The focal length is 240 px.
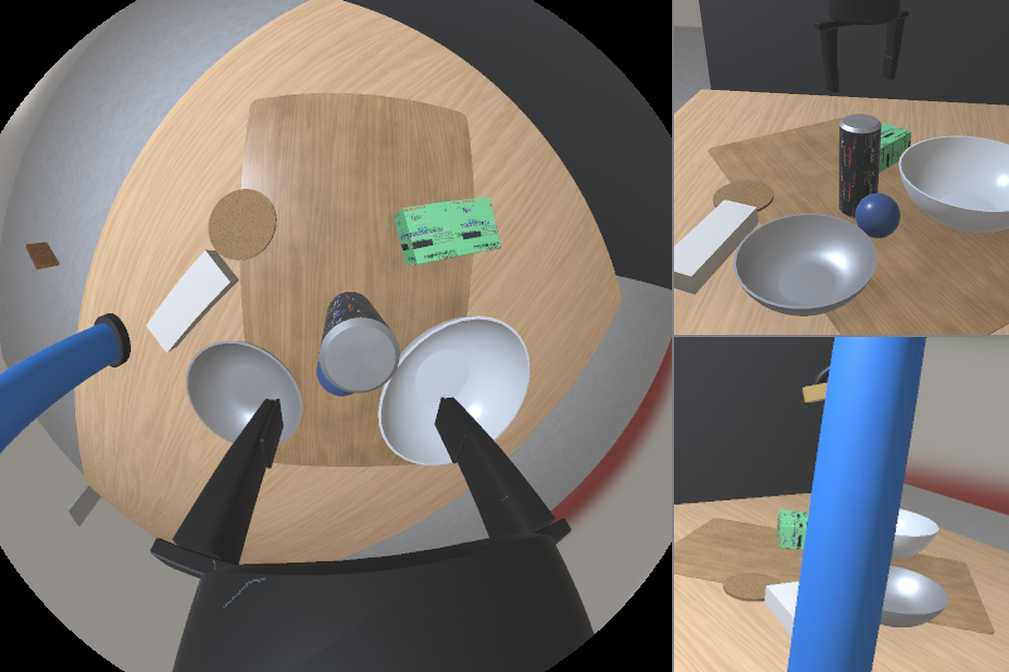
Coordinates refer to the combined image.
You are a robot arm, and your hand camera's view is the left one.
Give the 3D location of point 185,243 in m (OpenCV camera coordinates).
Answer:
(-0.190, -0.118, 0.254)

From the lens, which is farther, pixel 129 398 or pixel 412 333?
pixel 129 398

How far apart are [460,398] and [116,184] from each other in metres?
1.95

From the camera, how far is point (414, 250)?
21.6 cm

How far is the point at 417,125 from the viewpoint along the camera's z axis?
20.7 centimetres

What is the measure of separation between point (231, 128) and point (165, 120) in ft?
0.42

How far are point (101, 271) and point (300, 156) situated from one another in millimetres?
357

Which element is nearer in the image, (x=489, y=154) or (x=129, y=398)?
(x=489, y=154)

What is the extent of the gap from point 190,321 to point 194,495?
0.43 meters

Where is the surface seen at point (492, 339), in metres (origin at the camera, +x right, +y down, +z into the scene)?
(0.191, 0.003, 0.257)

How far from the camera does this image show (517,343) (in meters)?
0.23

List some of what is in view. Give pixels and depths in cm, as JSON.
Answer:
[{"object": "block", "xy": [192, 299], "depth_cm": 25.0}, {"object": "coaster", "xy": [242, 224], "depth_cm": 24.5}, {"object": "bowl", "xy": [459, 371], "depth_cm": 29.9}, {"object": "can", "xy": [357, 345], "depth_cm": 15.0}, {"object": "box", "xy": [445, 229], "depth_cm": 20.8}]

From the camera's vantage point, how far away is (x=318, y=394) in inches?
12.34

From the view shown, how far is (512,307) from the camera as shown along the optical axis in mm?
276

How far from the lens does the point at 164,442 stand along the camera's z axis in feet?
1.17

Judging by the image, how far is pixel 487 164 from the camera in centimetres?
21.8

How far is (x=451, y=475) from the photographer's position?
37.2 centimetres
